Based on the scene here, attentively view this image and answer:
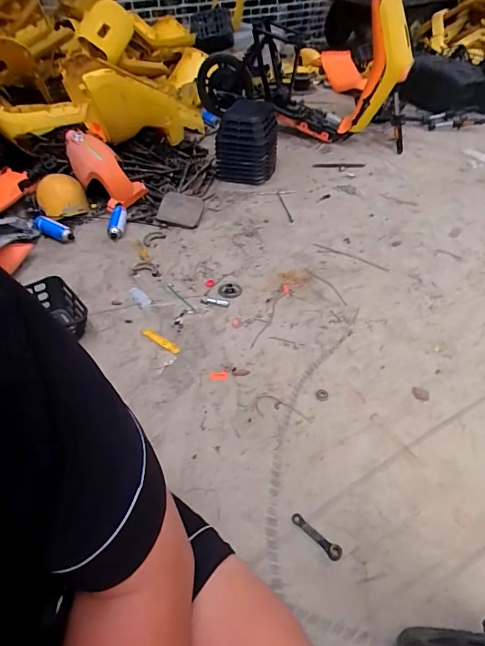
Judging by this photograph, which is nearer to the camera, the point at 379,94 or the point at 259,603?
the point at 259,603

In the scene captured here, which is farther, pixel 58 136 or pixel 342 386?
pixel 58 136

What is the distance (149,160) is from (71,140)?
1.167 feet

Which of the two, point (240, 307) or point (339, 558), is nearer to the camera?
point (339, 558)

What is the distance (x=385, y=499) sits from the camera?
3.024 feet

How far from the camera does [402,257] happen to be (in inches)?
62.54

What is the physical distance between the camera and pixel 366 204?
6.062ft

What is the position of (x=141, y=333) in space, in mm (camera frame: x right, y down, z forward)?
(-322, 34, 1249)

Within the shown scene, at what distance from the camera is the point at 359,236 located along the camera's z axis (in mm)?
1686

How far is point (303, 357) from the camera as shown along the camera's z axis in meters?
1.207

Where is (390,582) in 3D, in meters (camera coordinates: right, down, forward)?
(0.306, 0.538, 0.813)

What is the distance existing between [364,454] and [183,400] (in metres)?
0.503

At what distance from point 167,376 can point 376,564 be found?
699 mm

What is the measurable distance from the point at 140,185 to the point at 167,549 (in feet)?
5.531

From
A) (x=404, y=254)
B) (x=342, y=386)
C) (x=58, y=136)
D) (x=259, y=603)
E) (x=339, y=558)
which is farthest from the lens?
(x=58, y=136)

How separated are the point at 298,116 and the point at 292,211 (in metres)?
0.900

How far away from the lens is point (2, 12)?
1782 millimetres

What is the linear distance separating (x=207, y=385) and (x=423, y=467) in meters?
0.601

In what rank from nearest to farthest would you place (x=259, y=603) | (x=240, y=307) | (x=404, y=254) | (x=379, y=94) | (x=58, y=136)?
(x=259, y=603)
(x=240, y=307)
(x=404, y=254)
(x=58, y=136)
(x=379, y=94)

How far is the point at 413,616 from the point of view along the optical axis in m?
0.778

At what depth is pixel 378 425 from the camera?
3.484ft

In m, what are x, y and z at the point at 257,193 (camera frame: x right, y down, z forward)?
(0.075, -0.631, 1.900)

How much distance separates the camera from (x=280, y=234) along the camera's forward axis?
1.668m
